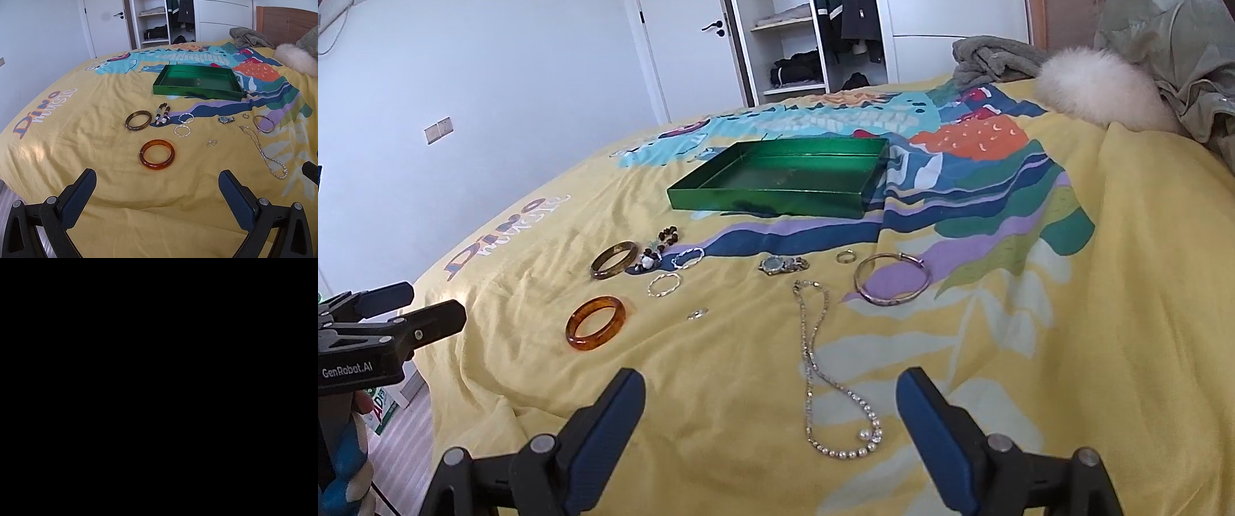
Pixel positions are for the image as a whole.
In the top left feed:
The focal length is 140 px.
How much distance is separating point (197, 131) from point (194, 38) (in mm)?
1800

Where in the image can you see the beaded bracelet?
[162,115]

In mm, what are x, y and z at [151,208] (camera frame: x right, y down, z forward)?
(-13, 140, 225)

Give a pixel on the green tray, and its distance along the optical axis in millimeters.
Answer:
(197, 89), 433 millimeters

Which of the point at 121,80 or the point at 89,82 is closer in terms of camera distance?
the point at 121,80

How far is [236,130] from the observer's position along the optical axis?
0.327 meters

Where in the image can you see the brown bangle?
(138, 121)

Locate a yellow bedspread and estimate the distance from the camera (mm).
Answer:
[98,155], 317 mm

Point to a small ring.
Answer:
[212,143]

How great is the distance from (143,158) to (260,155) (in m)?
0.264

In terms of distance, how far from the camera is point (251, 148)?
0.913ft

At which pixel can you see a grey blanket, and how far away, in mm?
[250, 37], 689 mm

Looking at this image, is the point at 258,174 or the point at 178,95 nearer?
the point at 258,174

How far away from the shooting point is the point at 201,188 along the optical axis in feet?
0.784

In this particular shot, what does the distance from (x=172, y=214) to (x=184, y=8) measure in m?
1.854

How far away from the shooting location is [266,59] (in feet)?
1.780

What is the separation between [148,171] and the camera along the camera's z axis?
28.1 cm

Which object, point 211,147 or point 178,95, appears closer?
point 211,147

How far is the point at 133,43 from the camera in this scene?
1.930 metres

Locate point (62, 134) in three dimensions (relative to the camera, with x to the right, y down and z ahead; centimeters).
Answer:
(-29.6, 1.8, 37.1)

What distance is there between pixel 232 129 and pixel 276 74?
41.8 centimetres

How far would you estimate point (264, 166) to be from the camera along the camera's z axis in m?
0.240

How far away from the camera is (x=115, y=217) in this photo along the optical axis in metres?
0.202
